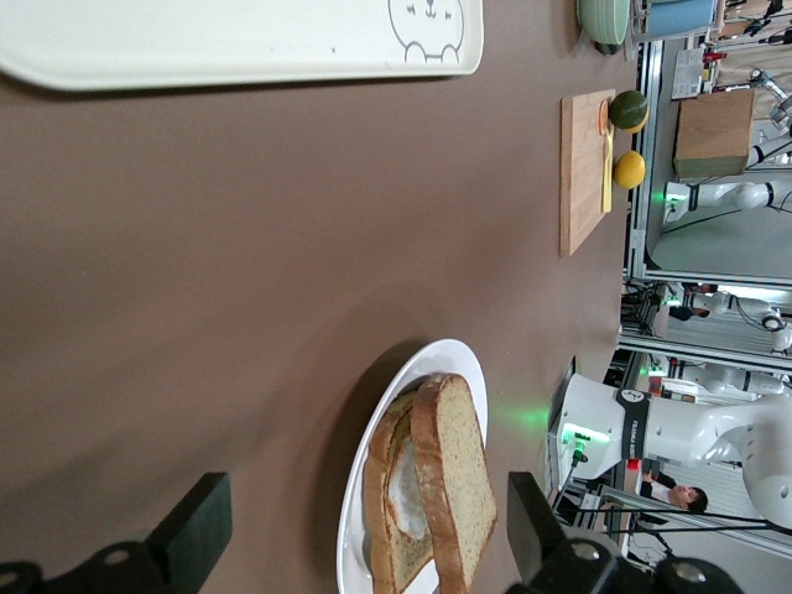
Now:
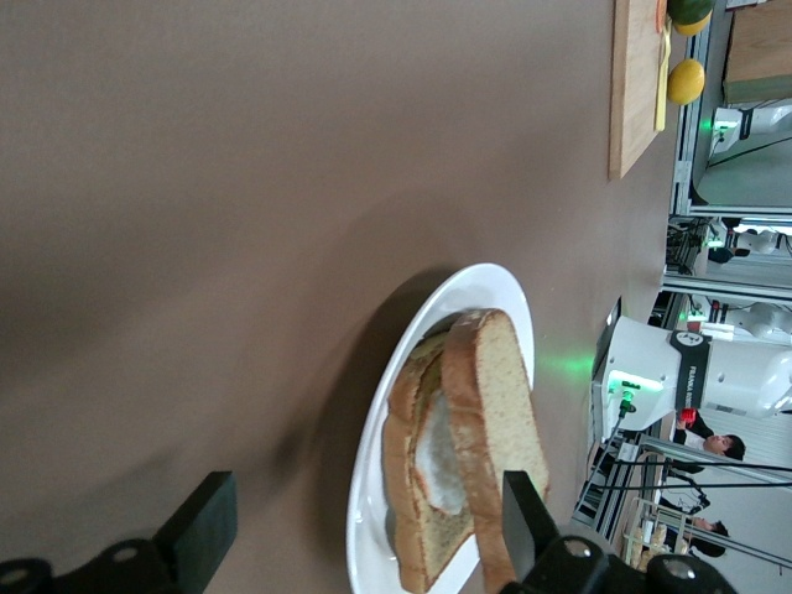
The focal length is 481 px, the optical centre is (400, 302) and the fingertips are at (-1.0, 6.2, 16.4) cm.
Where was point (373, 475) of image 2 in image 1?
[356, 506]
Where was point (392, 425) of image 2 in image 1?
[372, 464]
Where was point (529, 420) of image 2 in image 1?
[479, 462]
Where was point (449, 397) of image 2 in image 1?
[416, 442]
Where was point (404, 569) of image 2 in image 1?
[376, 584]
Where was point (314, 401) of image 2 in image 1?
[311, 452]
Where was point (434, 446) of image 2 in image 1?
[404, 481]
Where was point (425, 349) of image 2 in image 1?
[398, 405]
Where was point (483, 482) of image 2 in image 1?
[440, 508]
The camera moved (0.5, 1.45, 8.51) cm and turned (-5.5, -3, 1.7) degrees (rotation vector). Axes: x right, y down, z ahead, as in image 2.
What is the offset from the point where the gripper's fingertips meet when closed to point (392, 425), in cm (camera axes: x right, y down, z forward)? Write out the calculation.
In image 1: (372, 464)
Lens distortion: small, but there's too little parallax to triangulate reliably
Depth by eye ≈ 24.3 cm
Right of the camera = (x − centre x) × depth / focal length = (392 − 400) × 24.3 / 481 = -0.4 cm
Down from the camera = (y − centre y) × depth / focal length = (425 − 302) × 24.3 / 481 = 6.2 cm
From the fingertips = (right, down, depth) − fingertips = (-0.4, 6.2, 24.3) − (-1.0, 6.2, 16.4) = (0.6, 0.0, 7.9) cm
Between the fingers? no
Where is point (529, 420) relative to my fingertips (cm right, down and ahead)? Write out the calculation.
In image 1: (479, 462)
Lens distortion: small
Corrected for the turn = (479, 462) rotated by (5.5, 3, -1.7) degrees = (507, 411)
Parallax in x = 507 − 529 = -22 px
Pixels from centre = 507 − 400 = 107 px
Depth = (focal length × move right − pixels from centre × move ahead) / parallax = (481 × 0.5 − 107 × 8.51) / (-22) = (240.5 − 910.57) / (-22) = -670.07 / (-22) = 30.5 cm
Right of the camera = (x − centre x) × depth / focal length = (529 − 400) × 30.5 / 481 = 8.2 cm
Down from the camera = (y − centre y) × depth / focal length = (420 − 302) × 30.5 / 481 = 7.5 cm
From the fingertips = (right, down, depth) − fingertips = (8.2, 7.5, 30.5) − (-1.0, 6.2, 16.4) = (9.2, 1.3, 14.1) cm
Between the fingers? no
